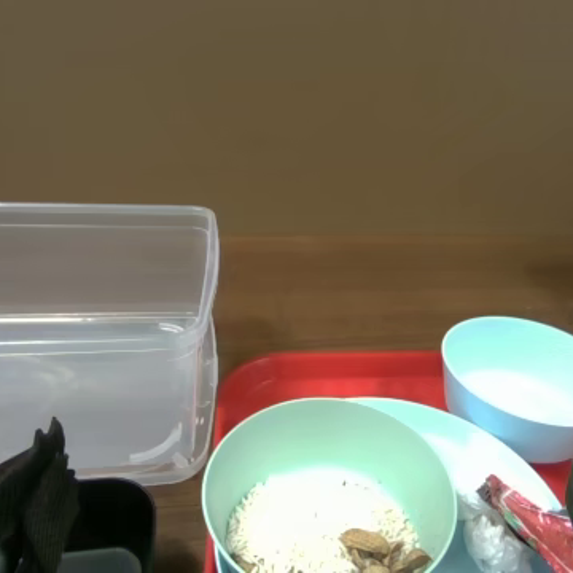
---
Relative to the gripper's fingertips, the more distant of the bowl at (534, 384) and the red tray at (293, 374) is the bowl.
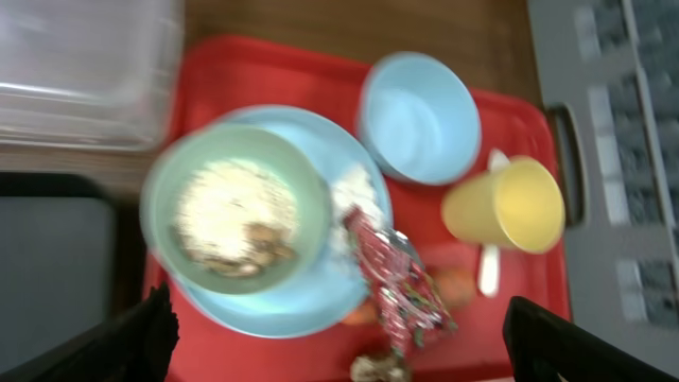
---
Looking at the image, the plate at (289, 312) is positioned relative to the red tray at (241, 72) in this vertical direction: down.
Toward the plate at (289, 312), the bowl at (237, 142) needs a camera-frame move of 37 mm to the right, 136 mm down and 20 mm forward.
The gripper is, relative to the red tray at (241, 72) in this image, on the right.
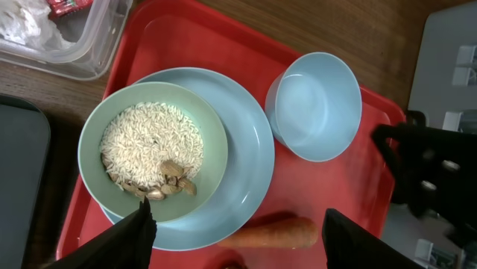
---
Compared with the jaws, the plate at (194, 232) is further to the left in the image.
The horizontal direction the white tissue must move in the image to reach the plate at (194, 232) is right.
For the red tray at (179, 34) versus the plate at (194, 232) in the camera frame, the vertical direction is up.
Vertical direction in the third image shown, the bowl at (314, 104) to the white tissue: up.
